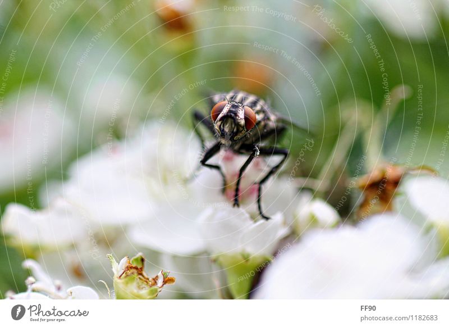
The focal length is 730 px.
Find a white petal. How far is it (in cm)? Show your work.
Pixel: (348, 262)
Endpoints: (261, 282), (426, 246)
Apparent size = √((426 - 261)² + (282 - 246)²) = 169 px
Real size ≈ 1.2 cm
Depth = focal length × real size / apparent size = 730 × 1.2 / 169 = 5.2 cm
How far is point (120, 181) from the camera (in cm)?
6.3
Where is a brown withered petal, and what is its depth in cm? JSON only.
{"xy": [381, 188], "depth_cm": 5.6}
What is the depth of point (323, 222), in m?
0.052
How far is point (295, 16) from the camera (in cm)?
6.7
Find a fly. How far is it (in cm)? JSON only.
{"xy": [242, 134], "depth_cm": 5.3}
